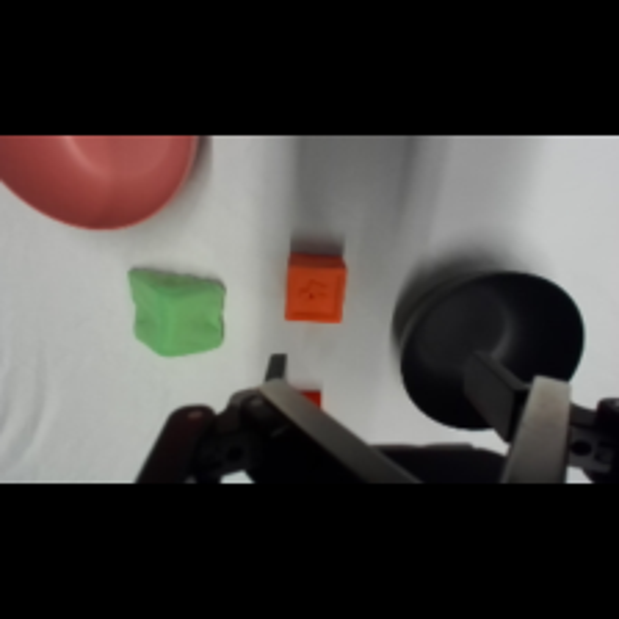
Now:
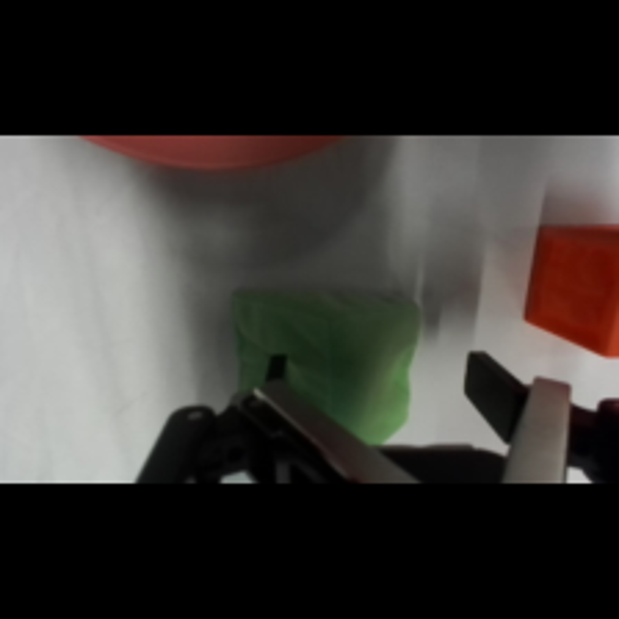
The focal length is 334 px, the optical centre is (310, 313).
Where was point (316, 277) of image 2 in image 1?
[173, 266]
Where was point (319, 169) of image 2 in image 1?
[171, 215]
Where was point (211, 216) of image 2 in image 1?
[119, 233]
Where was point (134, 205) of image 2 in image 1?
hidden
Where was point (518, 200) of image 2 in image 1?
[275, 237]
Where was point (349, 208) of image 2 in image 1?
[187, 234]
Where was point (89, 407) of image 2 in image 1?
[62, 319]
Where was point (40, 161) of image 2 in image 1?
hidden
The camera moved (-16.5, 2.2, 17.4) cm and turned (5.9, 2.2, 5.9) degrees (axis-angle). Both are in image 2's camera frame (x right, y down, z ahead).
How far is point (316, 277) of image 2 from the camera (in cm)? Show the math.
Match in image 1: (173, 266)
Lens distortion: small
Corrected for the turn = (173, 266) rotated by (-5.9, -2.2, -5.9) degrees = (156, 315)
Parallax in x = 156 - 316 = -160 px
Pixels from centre = 156 - 310 = -154 px
Depth = (focal length * move right - pixels from centre * move ahead) / parallax = (334 * (-16.5) - (-154) * 17.4) / (-160) = (-5511 - (-2679.6)) / (-160) = -2831.4 / (-160) = 17.7 cm
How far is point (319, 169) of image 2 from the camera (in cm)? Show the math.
Match in image 1: (171, 215)
Lens distortion: small
Corrected for the turn = (171, 215) rotated by (-5.9, -2.2, -5.9) degrees = (151, 265)
Parallax in x = 151 - 319 = -168 px
Pixels from centre = 151 - 310 = -159 px
Depth = (focal length * move right - pixels from centre * move ahead) / parallax = (334 * (-16.5) - (-159) * 17.4) / (-168) = (-5511 - (-2766.6)) / (-168) = -2744.4 / (-168) = 16.3 cm
